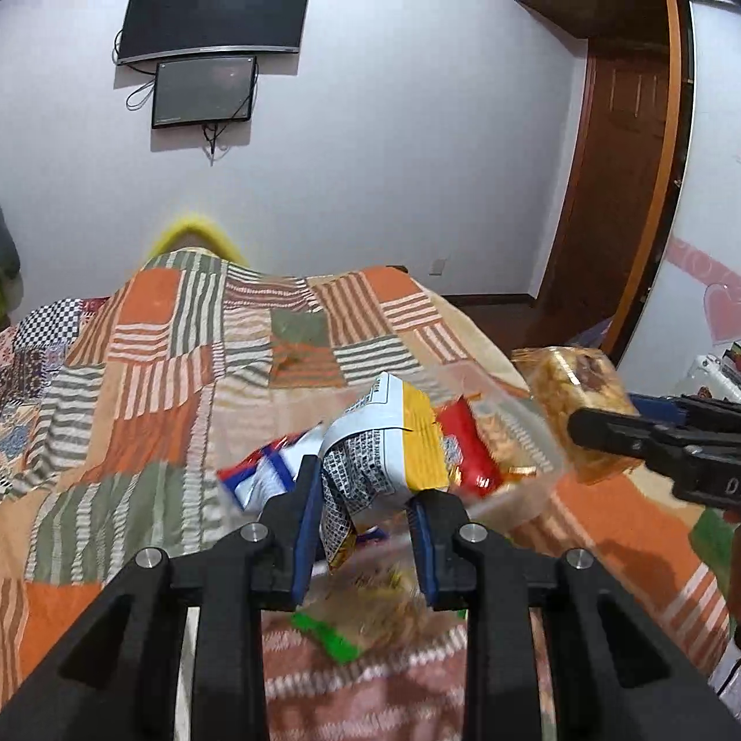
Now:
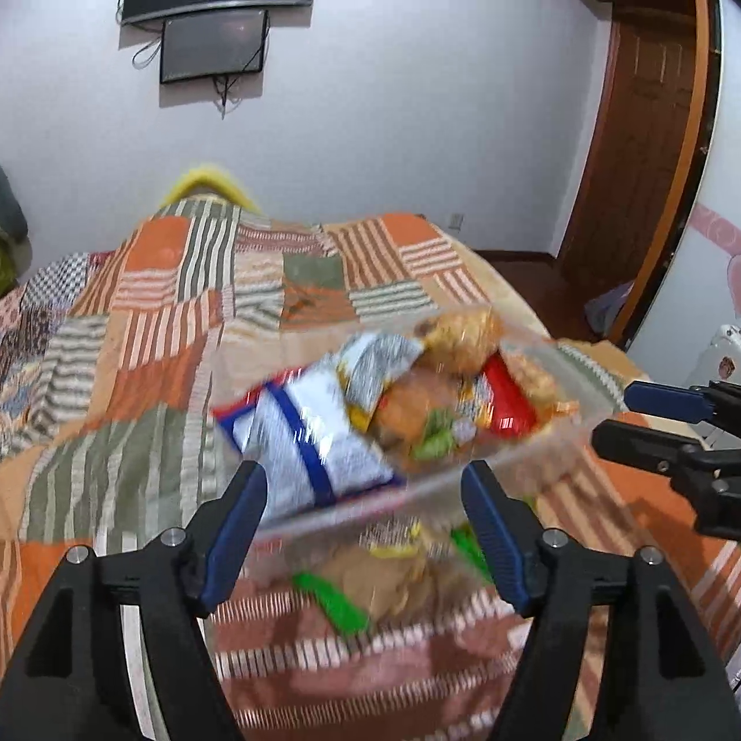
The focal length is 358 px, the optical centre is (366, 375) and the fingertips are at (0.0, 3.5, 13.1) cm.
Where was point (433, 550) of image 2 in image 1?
[413, 591]
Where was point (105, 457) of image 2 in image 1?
[111, 507]
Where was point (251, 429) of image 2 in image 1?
[252, 489]
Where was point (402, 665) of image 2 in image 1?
[389, 691]
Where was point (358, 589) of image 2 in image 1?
[349, 626]
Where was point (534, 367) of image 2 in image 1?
[498, 430]
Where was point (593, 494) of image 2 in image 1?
[562, 536]
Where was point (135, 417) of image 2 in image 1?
[138, 471]
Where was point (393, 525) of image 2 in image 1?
[378, 571]
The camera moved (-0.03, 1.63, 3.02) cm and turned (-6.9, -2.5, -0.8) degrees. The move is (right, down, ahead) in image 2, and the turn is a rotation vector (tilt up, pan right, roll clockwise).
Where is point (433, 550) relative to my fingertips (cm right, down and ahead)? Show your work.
Match in image 1: (413, 591)
Lens distortion: too large to triangulate
Estimated depth ≈ 16.1 cm
Right of the camera ≈ 3.3 cm
Down from the camera ≈ 8.7 cm
From the fingertips = (right, down, depth) - fingertips = (3.3, 8.7, 16.1) - (0.0, 3.5, 13.1) = (3.3, 5.2, 3.0) cm
Between the fingers? no
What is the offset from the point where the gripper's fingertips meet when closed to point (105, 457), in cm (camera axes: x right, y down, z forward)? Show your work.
Match in image 1: (111, 507)
Lens distortion: too large to triangulate
Estimated depth ≈ 24.2 cm
Right of the camera ≈ -22.5 cm
Down from the camera ≈ 7.1 cm
From the fingertips = (right, down, depth) - fingertips = (-22.5, 7.1, 24.2) - (0.0, 3.5, 13.1) = (-22.5, 3.6, 11.1) cm
Between the fingers? no
